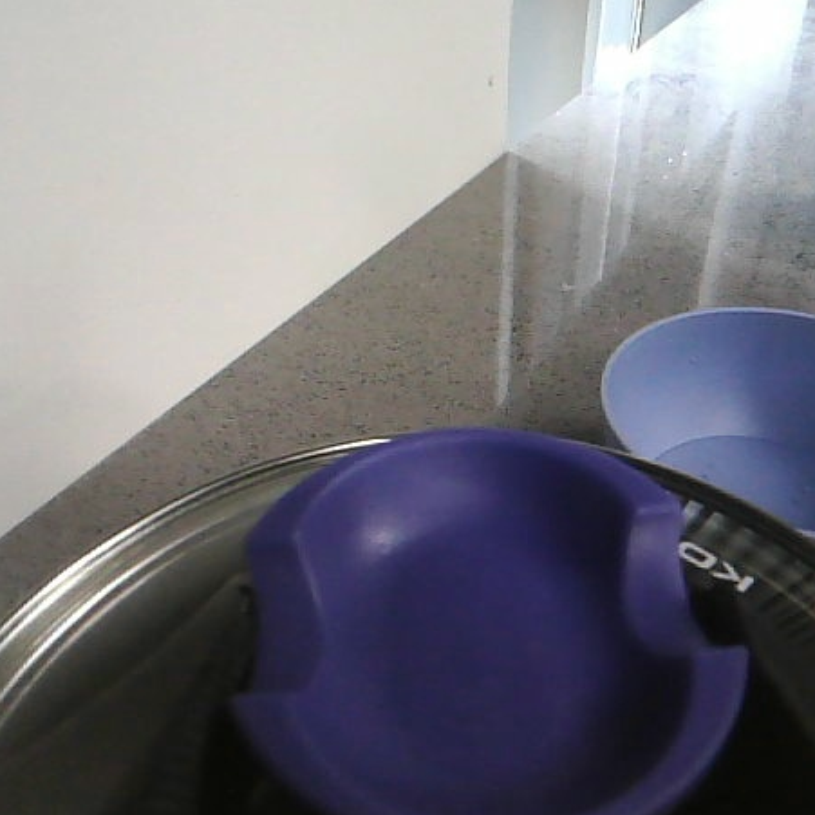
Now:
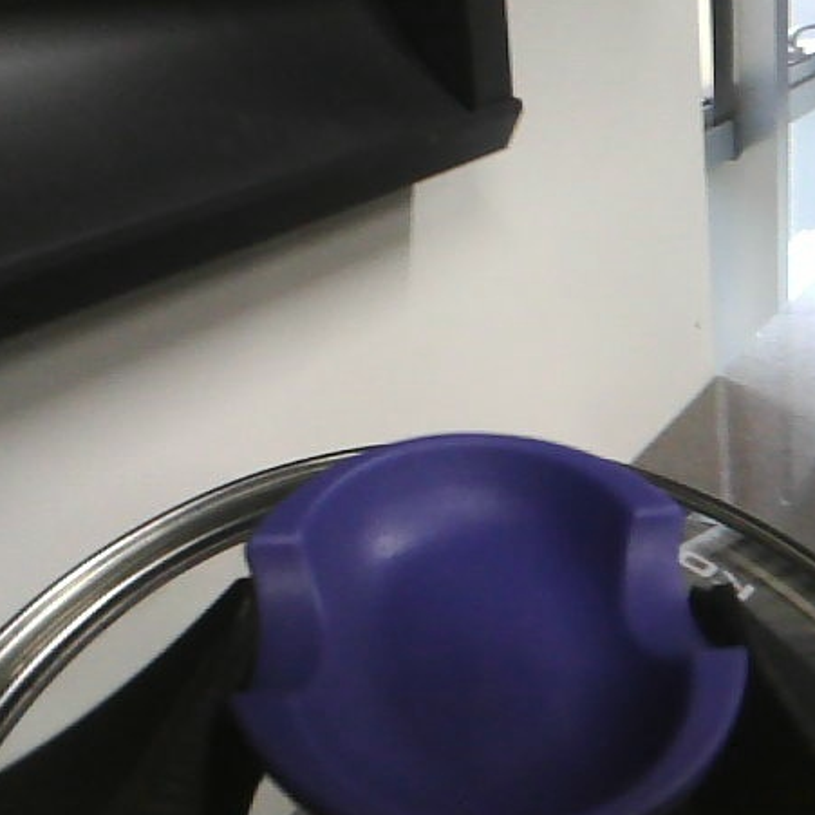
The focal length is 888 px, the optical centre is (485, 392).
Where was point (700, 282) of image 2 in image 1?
[494, 26]
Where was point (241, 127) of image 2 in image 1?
out of view
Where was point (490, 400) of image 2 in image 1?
[190, 107]
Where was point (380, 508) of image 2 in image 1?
moved
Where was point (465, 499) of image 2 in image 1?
moved
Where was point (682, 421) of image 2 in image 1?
[462, 197]
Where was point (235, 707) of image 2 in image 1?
on the gripper
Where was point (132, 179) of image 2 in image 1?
out of view
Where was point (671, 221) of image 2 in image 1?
out of view
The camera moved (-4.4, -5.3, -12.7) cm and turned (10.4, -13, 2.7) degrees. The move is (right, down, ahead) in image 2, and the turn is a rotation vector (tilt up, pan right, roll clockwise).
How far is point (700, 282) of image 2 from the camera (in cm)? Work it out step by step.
In image 1: (494, 26)
Lens distortion: small
Corrected for the turn = (494, 26) rotated by (-10.4, 13, -2.7) degrees = (680, 192)
Parallax in y = 192 - 282 = -90 px
Pixels from centre = 192 - 392 = -200 px
Depth = (focal length * move down - pixels from centre * move ahead) / parallax = (888 * (-5.3) - (-200) * (-12.7)) / (-90) = (-4706.4 - 2540) / (-90) = -7246.4 / (-90) = 80.5 cm
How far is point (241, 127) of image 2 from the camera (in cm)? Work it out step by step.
In image 1: out of view, so can't triangulate
Estimated depth ~ 33.2 cm
